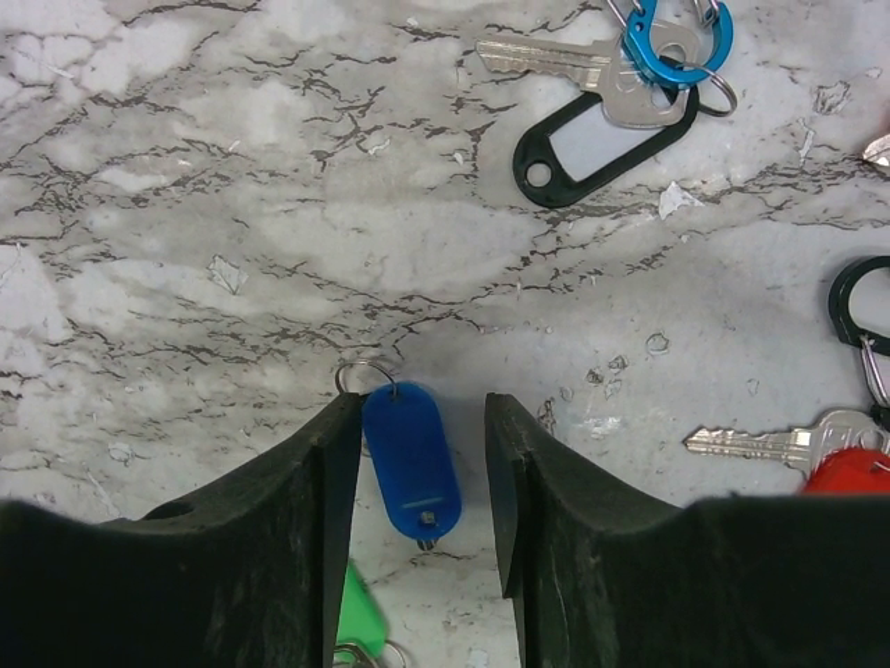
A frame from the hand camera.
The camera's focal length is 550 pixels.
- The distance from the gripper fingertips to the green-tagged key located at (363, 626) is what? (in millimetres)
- 78 mm
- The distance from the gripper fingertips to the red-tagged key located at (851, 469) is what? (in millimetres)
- 117 mm
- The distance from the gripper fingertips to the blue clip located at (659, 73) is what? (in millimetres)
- 100 mm
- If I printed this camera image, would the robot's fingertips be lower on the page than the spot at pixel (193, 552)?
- no
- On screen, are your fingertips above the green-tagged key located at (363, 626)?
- yes
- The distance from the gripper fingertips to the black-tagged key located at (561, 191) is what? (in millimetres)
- 66 mm
